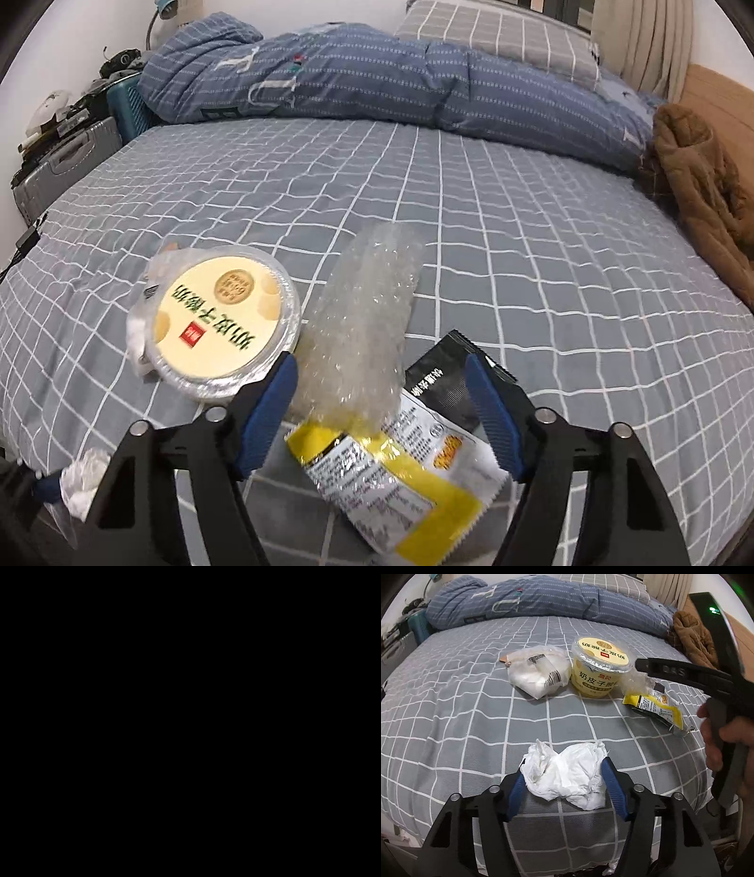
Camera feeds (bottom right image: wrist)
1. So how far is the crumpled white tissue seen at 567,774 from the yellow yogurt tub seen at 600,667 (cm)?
Roughly 11.8 centimetres.
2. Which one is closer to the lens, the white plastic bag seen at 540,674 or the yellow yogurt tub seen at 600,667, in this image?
The yellow yogurt tub.
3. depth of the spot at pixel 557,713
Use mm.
Roughly 178 millimetres.
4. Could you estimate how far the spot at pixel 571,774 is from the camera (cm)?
Roughly 11.1 centimetres.
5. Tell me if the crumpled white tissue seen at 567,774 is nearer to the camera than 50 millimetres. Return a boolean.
False
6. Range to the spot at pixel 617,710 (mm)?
Roughly 191 millimetres.
